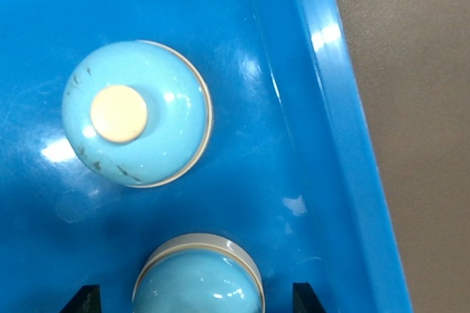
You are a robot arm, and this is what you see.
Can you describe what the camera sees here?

Two rounded, glossy light blue objects sit in a shiny blue tray. The upper one has a cream knob on top and some dark marks, while the lower one is cut off by the bottom of the photo, between two dark gripper tips. A plain brownish-grey surface is visible beyond the tray on the right.

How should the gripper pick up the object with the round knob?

Grip it gently by the knob.

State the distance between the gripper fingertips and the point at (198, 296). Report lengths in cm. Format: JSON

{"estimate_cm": 3.5}

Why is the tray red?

The tray is actually blue, not red.

